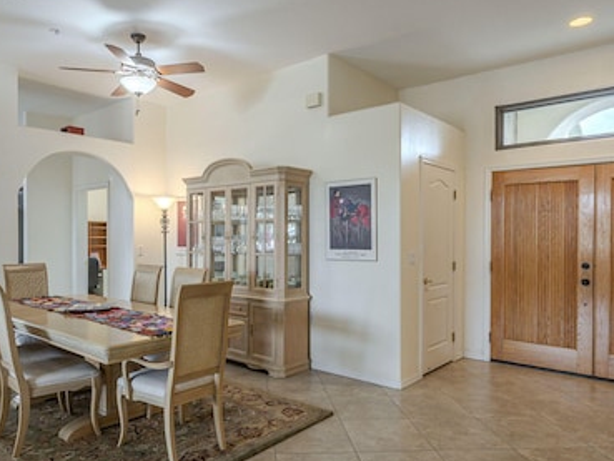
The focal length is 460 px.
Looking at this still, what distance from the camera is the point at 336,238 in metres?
4.54

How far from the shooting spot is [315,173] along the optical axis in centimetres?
469

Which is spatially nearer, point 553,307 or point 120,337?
point 120,337

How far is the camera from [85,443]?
2.86 m

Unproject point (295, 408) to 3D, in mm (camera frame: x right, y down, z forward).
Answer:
(-109, 1387, 3581)

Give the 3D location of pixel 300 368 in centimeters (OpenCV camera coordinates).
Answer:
(-9, 137, 456)

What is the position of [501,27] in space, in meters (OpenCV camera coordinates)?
(1.63, -1.73, 4.03)

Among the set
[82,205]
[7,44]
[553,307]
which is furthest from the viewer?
[82,205]

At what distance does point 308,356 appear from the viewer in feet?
15.4

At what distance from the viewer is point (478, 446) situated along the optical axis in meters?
3.08

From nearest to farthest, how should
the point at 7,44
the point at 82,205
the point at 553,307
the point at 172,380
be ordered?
1. the point at 172,380
2. the point at 7,44
3. the point at 553,307
4. the point at 82,205

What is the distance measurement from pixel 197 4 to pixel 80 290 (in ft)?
17.1

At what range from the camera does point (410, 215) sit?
4307mm

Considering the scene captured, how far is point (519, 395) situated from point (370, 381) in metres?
1.25

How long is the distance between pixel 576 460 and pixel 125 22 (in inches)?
176

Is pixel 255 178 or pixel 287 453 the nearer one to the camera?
pixel 287 453

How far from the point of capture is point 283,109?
4.90m

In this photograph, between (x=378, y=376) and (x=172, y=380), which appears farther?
(x=378, y=376)

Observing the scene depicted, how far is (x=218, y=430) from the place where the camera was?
9.34ft

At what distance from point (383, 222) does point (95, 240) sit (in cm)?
595

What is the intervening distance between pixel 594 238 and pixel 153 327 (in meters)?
4.03

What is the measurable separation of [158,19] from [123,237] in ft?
10.8

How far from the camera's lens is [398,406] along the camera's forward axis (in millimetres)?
3737
